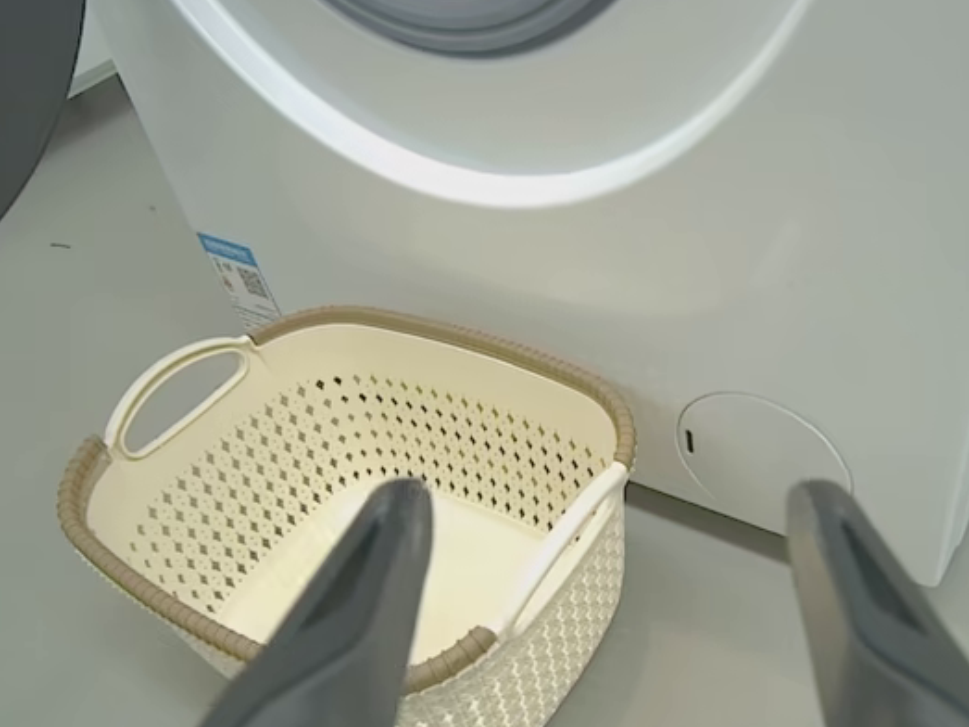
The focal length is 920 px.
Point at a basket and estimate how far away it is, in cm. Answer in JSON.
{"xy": [84, 501], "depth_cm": 48.0}
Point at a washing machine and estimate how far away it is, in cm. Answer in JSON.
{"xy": [686, 186], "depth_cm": 43.5}
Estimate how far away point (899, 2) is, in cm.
33.4
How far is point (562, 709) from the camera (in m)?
0.54
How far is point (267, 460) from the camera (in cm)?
60.1
